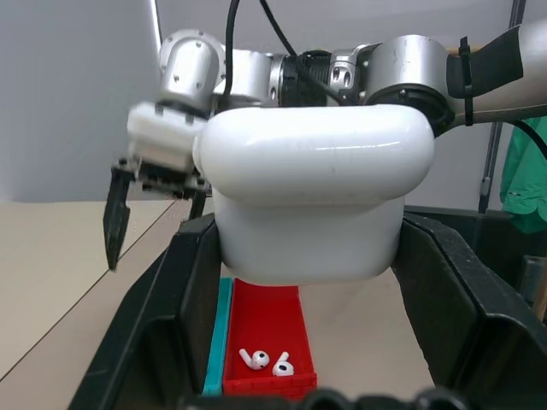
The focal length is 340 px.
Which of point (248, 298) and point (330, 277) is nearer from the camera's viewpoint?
point (330, 277)

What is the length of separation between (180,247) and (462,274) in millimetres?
60

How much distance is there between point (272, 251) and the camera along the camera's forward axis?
90 millimetres

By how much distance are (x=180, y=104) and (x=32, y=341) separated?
27.9cm

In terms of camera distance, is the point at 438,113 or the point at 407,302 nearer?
the point at 407,302

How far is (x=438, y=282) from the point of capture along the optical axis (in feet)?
0.229

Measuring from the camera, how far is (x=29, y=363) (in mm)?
304

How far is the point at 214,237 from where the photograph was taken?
9.0cm

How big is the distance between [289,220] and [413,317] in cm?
3.9

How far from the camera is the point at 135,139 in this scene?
0.239 m

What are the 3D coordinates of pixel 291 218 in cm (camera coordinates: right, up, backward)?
(0.4, -0.3, -8.5)

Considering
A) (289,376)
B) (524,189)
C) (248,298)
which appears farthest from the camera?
(524,189)

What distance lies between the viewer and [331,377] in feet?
0.882

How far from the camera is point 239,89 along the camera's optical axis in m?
0.281

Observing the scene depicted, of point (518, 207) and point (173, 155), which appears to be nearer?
point (173, 155)

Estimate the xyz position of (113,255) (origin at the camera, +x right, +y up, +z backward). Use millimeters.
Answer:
(-135, -40, -281)

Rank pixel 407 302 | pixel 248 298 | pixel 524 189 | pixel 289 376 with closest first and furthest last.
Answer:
pixel 407 302
pixel 289 376
pixel 248 298
pixel 524 189

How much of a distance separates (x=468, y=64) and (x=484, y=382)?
0.919 feet

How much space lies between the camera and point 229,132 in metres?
0.072

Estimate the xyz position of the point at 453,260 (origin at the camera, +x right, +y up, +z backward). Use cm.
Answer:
(3.7, -1.1, -6.8)

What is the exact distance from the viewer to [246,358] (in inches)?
11.00

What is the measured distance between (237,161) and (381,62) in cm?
25.5

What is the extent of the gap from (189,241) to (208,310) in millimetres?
17
